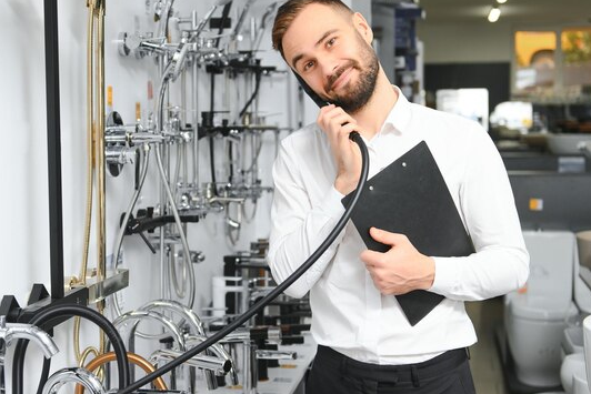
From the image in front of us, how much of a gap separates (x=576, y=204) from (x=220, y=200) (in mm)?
2975

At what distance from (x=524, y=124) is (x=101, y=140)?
13.1m

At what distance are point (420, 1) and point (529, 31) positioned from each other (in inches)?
129

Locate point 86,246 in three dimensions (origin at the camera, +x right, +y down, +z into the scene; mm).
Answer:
(-480, 115, 2016)

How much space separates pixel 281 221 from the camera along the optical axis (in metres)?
1.75

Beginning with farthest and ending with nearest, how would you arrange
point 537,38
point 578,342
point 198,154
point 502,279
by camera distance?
point 537,38
point 578,342
point 198,154
point 502,279

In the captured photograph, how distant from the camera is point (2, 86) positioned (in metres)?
1.78

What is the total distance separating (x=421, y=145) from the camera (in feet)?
5.60

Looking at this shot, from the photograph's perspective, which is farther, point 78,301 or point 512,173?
point 512,173

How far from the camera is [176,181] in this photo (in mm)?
2855

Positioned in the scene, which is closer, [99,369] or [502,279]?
[502,279]

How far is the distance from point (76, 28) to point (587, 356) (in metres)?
1.37

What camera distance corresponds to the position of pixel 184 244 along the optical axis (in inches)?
104

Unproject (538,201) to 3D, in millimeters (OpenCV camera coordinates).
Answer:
(1481, 27, 5392)

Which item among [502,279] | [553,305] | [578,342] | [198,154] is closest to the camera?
[502,279]

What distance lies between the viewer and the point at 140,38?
2450mm

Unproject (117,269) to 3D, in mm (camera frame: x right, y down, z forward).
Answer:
(-460, 186, 2269)

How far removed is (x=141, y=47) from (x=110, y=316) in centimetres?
74

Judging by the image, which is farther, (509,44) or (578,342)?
(509,44)

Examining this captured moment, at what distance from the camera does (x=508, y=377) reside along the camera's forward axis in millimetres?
4974

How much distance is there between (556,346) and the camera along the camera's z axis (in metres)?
4.58

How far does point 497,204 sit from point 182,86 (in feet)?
5.21

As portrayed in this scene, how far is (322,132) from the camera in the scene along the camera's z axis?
1.81m
